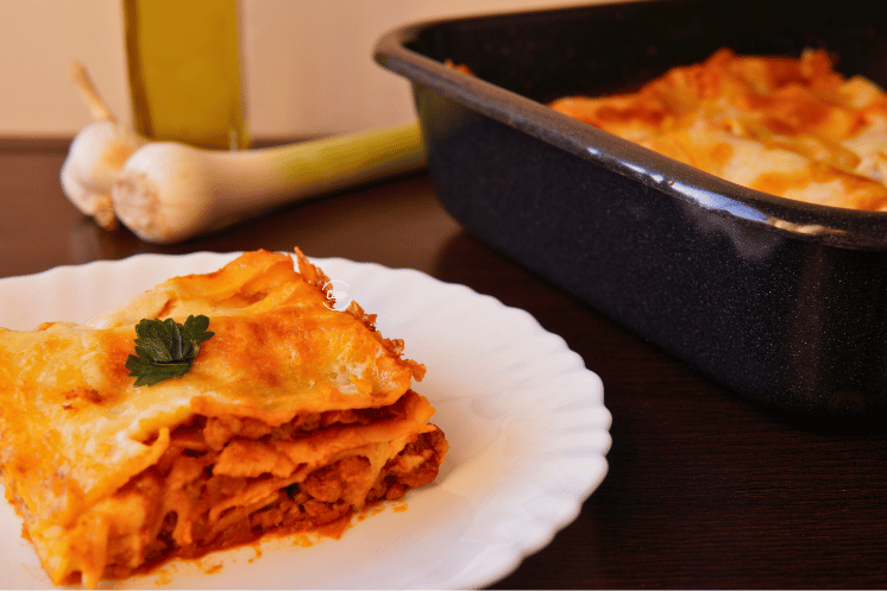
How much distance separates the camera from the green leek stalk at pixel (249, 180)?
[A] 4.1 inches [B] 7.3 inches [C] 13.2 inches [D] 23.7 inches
D
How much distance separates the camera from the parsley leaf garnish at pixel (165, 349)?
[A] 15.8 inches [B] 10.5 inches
A
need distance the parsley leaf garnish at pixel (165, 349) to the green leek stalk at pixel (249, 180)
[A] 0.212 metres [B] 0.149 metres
A
